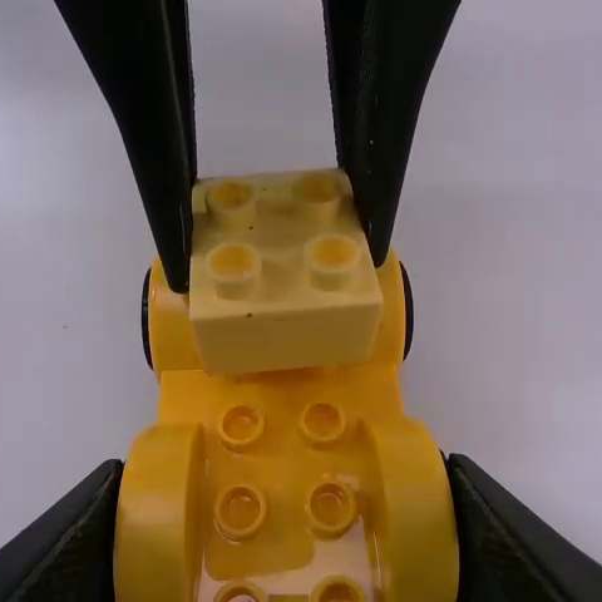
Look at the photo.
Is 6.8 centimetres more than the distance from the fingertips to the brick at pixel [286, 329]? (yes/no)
Yes.
